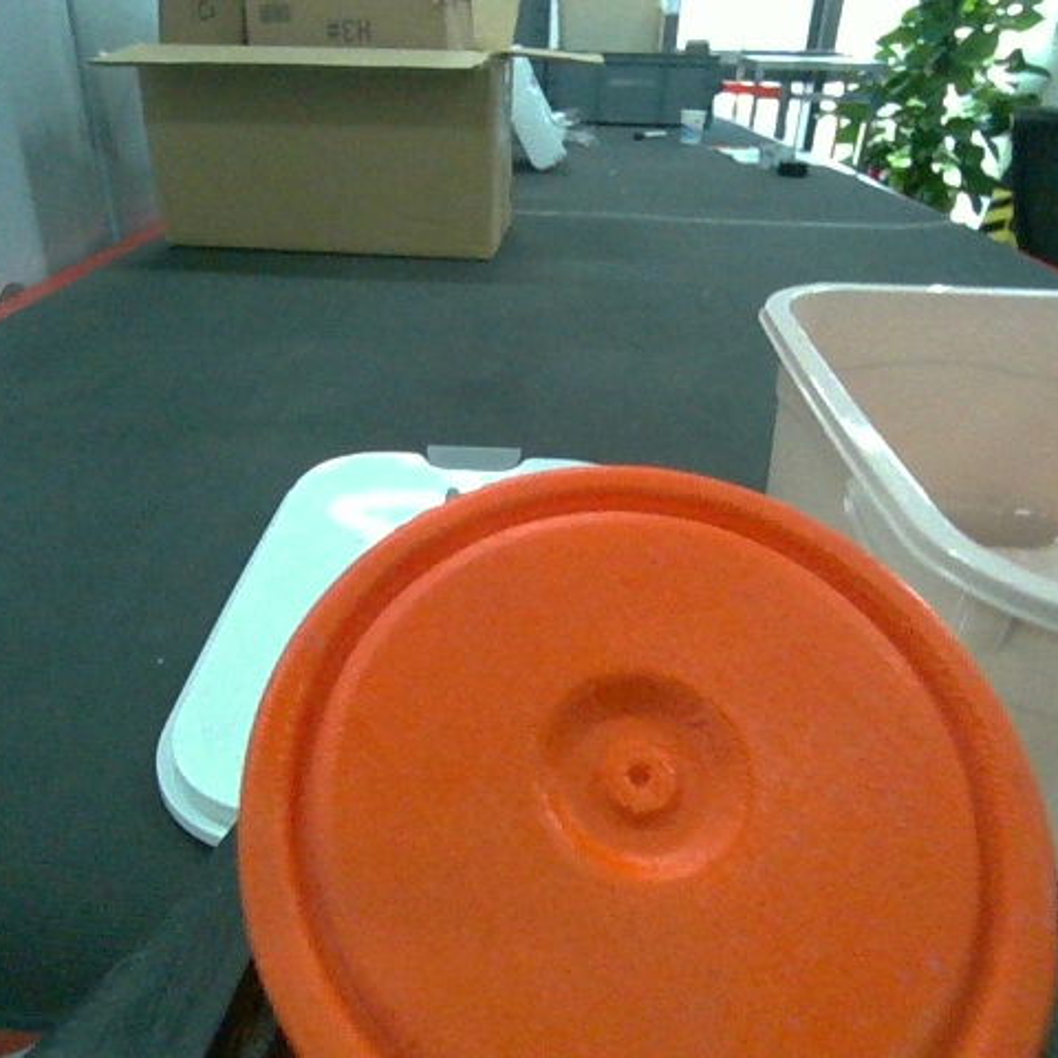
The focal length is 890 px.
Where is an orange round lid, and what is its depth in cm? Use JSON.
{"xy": [624, 772], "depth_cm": 6.7}
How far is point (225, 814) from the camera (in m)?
0.360
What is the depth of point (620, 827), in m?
0.066
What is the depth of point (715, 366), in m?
0.851
